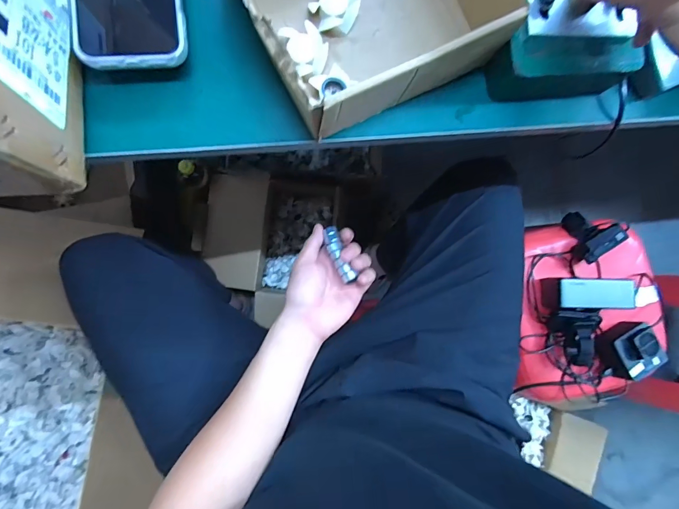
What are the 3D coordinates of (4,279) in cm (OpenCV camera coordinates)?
(-59.1, 4.3, 63.9)

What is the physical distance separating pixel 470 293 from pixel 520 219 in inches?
6.55

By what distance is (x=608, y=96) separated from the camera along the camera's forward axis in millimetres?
366

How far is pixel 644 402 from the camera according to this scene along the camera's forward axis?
1.060 m

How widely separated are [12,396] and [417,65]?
875mm

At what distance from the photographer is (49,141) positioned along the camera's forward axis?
0.256 meters

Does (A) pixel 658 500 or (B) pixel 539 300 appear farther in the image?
(A) pixel 658 500

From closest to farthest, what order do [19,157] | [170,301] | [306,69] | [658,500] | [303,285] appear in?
[19,157] < [306,69] < [303,285] < [170,301] < [658,500]

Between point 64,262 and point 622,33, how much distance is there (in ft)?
2.190

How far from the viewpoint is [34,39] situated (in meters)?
0.244

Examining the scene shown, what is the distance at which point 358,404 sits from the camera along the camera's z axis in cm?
41.4

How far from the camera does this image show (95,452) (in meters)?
0.614

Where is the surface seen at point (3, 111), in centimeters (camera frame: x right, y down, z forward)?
(-20.0, -8.5, 21.6)

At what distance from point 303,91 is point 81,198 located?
3.118 ft

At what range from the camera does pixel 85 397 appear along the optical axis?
2.252 feet

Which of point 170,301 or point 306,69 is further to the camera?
point 170,301

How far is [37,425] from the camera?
67.0cm

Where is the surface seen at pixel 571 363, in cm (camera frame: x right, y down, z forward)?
(38.4, 18.0, 59.9)

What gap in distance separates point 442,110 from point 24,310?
30.98 inches

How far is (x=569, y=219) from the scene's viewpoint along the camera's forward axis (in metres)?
0.645

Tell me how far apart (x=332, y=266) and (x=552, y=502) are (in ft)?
1.002

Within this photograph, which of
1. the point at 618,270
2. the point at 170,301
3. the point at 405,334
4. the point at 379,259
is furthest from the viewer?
the point at 379,259

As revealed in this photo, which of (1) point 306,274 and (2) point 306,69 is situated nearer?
(2) point 306,69
